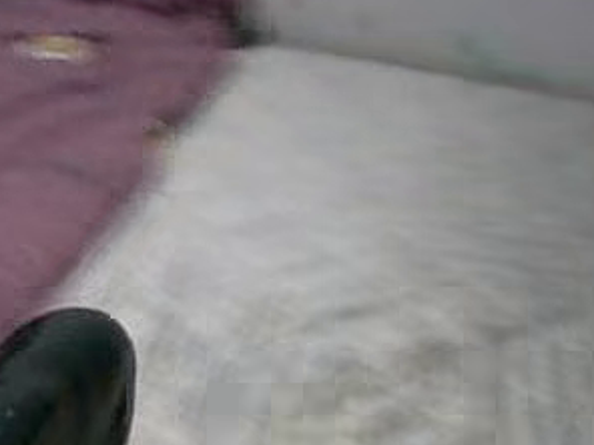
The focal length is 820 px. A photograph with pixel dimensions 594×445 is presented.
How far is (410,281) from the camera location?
823 mm

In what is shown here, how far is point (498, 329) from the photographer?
2.500 ft

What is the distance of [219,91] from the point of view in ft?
4.06

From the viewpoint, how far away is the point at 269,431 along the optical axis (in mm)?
608

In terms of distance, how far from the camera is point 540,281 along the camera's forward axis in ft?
2.79

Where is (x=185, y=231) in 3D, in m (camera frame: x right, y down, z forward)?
(-0.117, 0.011, 0.863)

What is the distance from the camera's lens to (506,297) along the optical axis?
81.4 centimetres

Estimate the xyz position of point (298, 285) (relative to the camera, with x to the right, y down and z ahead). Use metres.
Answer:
(0.000, 0.063, 0.795)

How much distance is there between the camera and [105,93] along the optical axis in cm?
110.6

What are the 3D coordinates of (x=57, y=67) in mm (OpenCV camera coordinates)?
(-329, -210, 1160)

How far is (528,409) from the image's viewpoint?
0.66 metres

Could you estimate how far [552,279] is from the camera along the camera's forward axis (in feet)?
2.79
